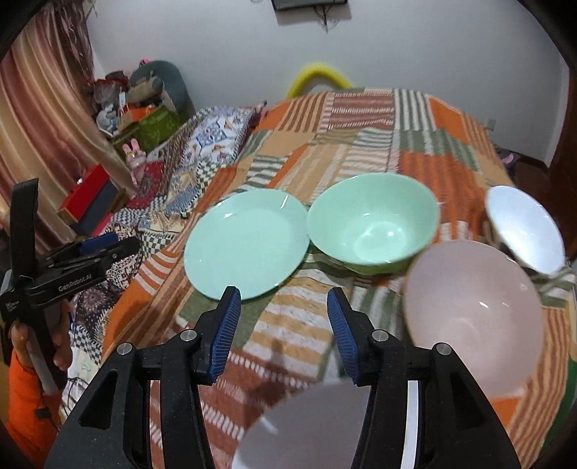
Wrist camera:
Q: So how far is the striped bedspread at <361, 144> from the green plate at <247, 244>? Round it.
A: 0.30 m
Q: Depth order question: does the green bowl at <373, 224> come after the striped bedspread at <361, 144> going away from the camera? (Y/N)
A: N
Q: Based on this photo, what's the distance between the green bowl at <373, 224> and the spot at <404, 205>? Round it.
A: 0.05 m
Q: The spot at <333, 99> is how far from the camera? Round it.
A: 0.55 m
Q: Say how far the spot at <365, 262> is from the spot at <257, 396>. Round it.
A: 0.16 m
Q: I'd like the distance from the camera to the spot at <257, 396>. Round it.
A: 0.17 m
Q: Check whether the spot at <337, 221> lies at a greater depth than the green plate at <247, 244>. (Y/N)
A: N
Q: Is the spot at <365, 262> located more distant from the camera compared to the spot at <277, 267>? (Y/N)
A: N
